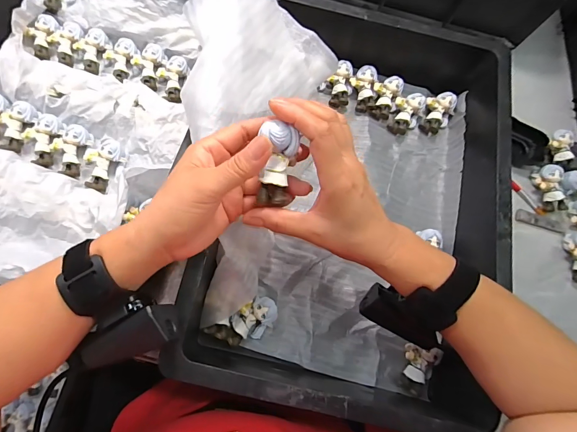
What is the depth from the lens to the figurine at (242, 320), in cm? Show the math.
Edge pixels: (214, 337), (274, 301)
Actual size across the line of sight ≈ 7.6 cm
Apparent size = sqrt((274 - 214)^2 + (337 - 301)^2) = 70 px
Focal length ≈ 330 px
Distance = focal length * actual size / apparent size = 330 * 7.6 / 70 = 35.8 cm
